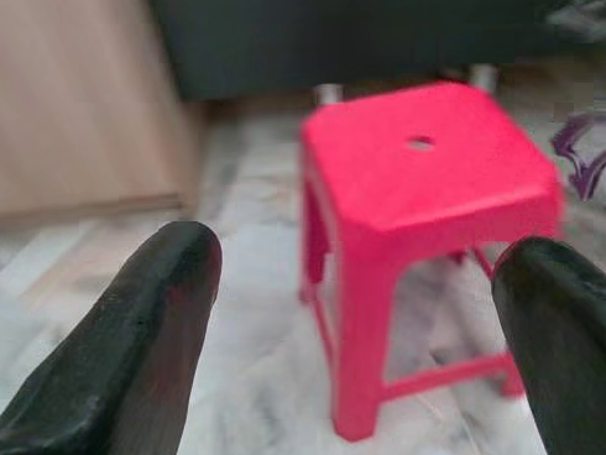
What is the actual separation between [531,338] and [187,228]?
2.65 inches

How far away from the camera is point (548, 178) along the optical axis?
0.546m

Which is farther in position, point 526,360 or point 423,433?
point 423,433

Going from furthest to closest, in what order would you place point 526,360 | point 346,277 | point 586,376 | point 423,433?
1. point 423,433
2. point 346,277
3. point 526,360
4. point 586,376

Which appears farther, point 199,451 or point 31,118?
point 31,118

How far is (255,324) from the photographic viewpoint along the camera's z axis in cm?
97.5

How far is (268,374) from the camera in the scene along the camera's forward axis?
899mm

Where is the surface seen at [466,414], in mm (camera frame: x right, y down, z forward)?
(270, 309, 809)

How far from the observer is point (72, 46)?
90.2 cm

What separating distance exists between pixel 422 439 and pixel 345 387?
187 mm

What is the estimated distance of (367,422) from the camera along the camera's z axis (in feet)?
2.511

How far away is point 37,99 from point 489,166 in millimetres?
829

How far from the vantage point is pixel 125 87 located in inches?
37.69

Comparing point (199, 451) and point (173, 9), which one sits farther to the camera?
point (173, 9)

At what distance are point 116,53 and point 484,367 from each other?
2.681ft

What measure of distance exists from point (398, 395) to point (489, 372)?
144mm

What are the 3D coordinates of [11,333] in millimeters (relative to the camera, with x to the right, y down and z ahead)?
(-587, 214, 1024)

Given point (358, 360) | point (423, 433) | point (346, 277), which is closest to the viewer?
point (346, 277)

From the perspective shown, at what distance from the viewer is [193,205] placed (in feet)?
3.938

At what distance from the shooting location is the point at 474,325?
919 mm

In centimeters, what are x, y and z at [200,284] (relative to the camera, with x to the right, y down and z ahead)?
(-1.9, 1.1, 9.3)

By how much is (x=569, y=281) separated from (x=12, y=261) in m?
1.312

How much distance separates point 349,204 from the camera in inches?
21.49
